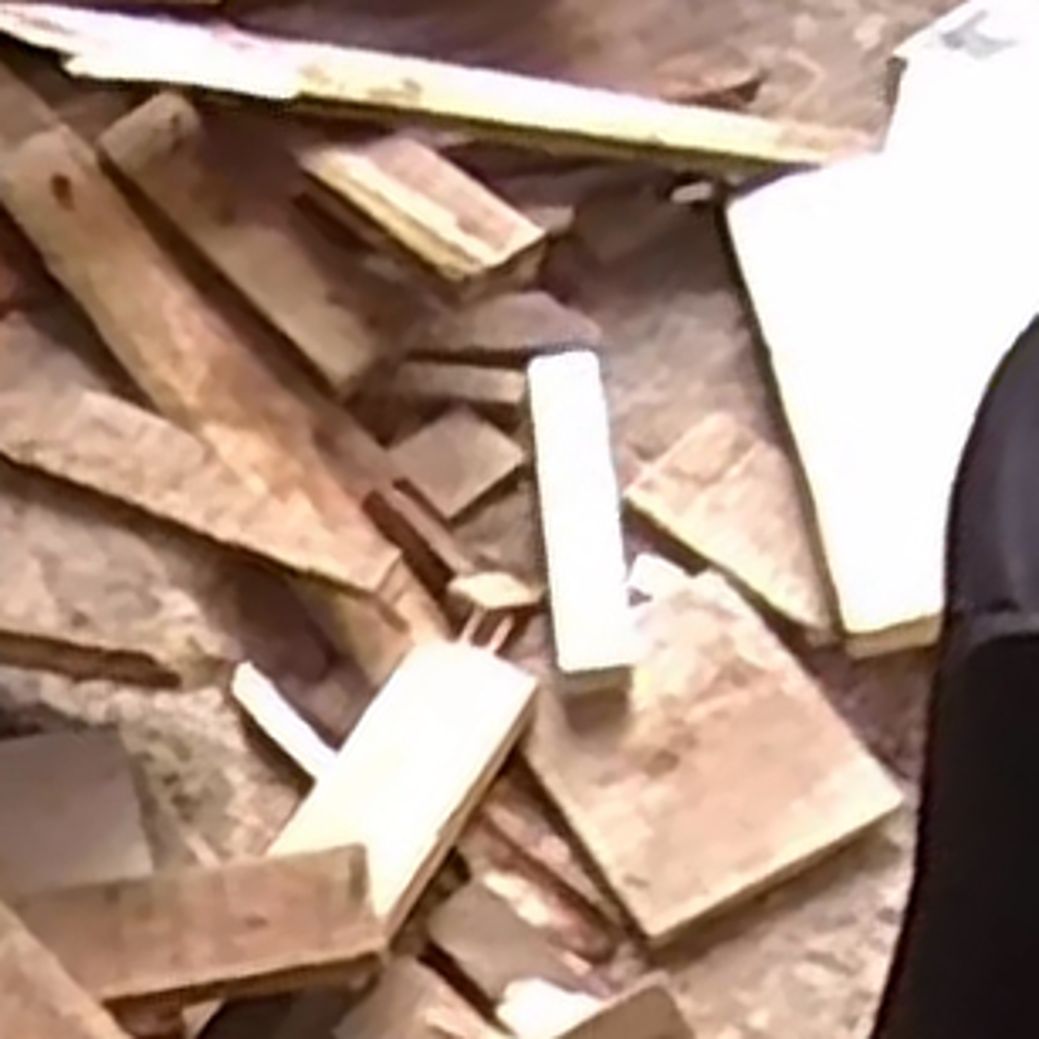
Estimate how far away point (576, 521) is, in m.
0.988
